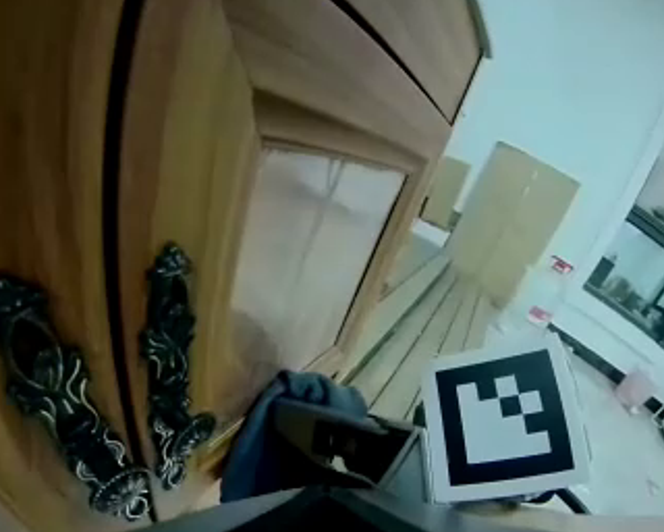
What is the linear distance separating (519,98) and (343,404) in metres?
2.47

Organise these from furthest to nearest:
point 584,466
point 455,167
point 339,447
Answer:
point 455,167
point 339,447
point 584,466

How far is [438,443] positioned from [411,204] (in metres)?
0.21

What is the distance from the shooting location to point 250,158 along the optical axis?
0.329ft

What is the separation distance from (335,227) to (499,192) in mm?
2260

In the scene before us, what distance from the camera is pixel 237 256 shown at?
0.397 feet

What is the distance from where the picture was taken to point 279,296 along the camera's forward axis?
17.0 cm

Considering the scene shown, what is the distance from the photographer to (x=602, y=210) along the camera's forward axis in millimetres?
1775

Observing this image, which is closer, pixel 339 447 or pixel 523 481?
pixel 523 481

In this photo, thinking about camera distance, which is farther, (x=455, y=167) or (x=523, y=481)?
(x=455, y=167)

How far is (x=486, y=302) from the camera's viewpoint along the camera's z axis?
6.233ft

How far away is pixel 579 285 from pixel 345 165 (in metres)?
2.45

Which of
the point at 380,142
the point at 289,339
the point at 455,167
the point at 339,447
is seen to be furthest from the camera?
the point at 455,167

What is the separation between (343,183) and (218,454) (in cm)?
19.0

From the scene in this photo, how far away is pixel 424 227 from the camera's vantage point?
91.18 inches

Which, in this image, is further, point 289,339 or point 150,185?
point 289,339

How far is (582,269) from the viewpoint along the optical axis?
187.3 cm

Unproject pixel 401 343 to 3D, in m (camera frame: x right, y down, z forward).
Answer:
(0.241, 0.262, 1.039)

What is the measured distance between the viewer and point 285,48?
0.09 metres

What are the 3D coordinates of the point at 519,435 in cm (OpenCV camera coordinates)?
(7.5, 6.3, 10.1)

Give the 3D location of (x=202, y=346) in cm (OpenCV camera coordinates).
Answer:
(-5.3, 3.1, 11.8)

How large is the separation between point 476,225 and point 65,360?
2386mm

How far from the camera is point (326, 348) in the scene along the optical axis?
0.995 ft
